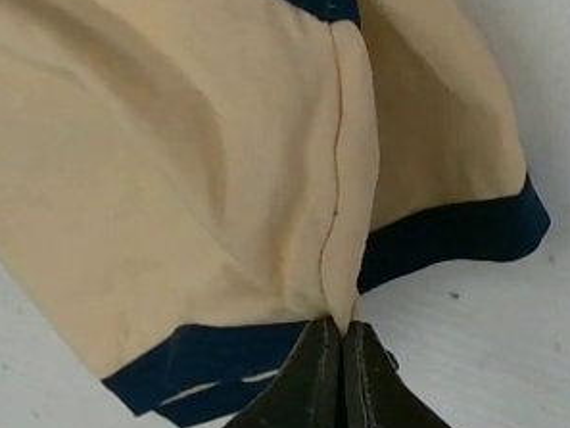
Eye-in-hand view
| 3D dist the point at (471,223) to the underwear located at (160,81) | 8.3 cm |
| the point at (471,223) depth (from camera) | 18.0 cm |
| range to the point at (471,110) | 16.7 cm |
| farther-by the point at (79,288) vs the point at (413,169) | 5.1 cm |
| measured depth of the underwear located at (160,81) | 18.5 cm |
